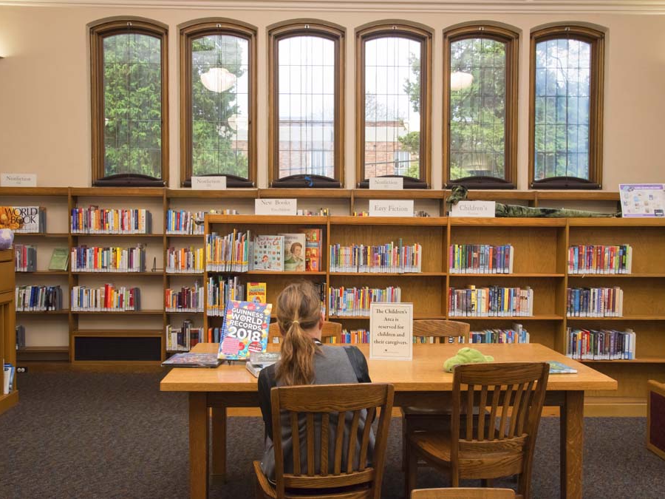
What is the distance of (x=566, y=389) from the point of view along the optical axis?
265 cm

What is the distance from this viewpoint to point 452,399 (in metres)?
2.43

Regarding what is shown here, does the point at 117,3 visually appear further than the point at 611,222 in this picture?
Yes

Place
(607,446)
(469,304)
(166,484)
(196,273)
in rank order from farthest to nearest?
(196,273)
(469,304)
(607,446)
(166,484)

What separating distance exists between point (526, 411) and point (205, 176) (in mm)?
5319

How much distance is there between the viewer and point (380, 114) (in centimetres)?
737

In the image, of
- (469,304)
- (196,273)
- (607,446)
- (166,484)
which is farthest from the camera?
(196,273)

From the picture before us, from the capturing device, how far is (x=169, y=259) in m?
6.79

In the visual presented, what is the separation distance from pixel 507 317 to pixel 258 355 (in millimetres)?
2846

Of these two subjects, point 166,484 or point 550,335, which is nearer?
point 166,484

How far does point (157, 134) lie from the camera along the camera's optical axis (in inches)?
285

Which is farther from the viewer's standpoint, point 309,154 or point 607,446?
point 309,154

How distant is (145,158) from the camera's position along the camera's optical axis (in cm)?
722

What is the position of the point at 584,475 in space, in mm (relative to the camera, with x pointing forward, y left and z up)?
(3656, -1544, -1388)

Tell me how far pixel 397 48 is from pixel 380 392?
20.1ft

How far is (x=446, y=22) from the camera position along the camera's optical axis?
722 cm

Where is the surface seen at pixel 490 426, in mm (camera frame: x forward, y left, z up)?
(2497, -661, -744)

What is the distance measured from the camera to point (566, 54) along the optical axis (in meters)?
7.43

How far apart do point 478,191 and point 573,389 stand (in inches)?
185

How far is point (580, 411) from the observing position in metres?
2.71

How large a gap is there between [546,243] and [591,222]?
0.44 meters

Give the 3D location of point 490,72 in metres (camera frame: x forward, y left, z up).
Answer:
(7.40, -1.97, 2.20)

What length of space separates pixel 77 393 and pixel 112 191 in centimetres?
234
